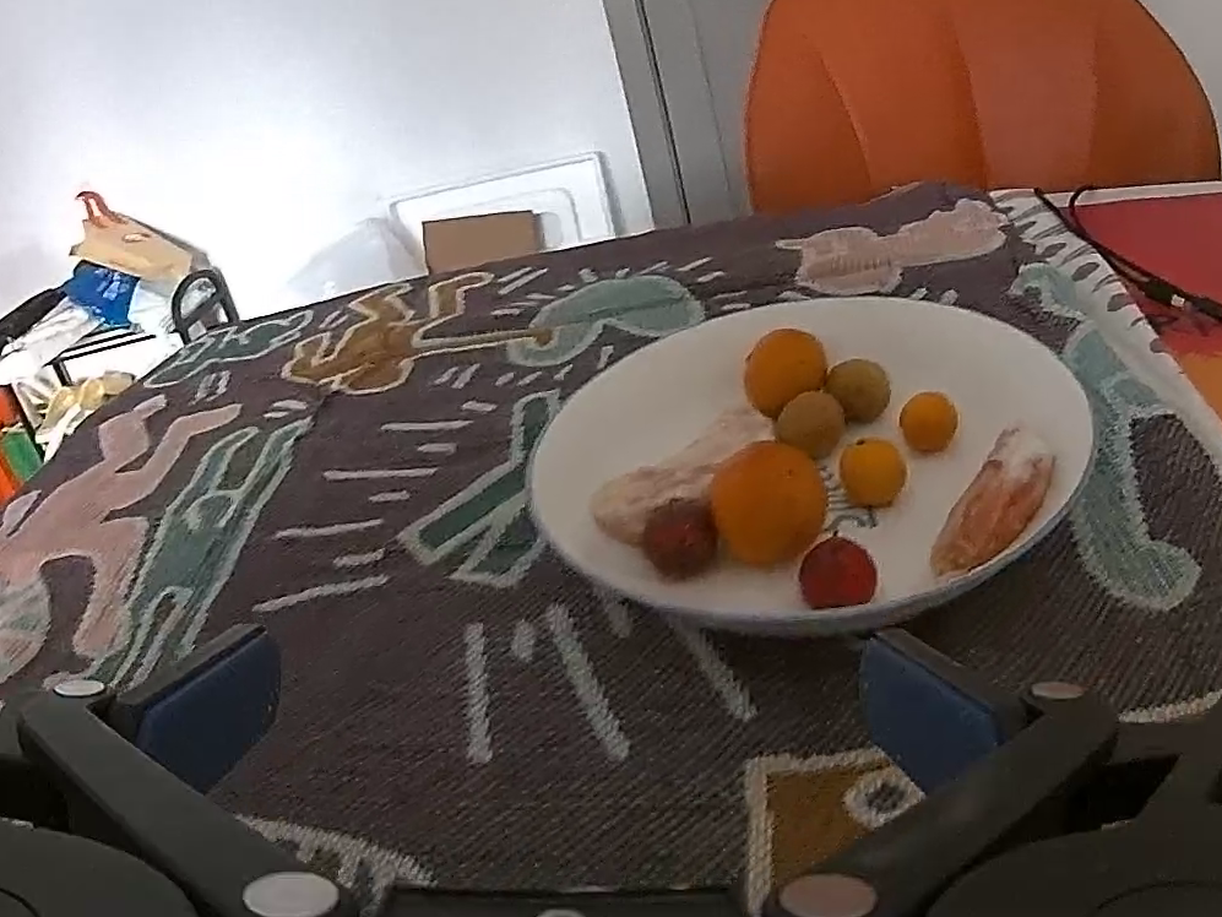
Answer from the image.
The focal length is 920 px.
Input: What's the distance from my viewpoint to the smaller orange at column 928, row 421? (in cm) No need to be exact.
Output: 33 cm.
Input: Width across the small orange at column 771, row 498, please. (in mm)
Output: 38 mm.
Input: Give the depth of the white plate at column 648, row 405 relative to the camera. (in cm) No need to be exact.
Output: 39 cm.
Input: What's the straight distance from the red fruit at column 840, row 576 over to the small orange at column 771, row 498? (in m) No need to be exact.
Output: 0.04 m.
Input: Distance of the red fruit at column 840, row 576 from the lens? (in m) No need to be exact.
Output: 0.27 m.
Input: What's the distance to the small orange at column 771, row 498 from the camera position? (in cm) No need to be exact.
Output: 30 cm.
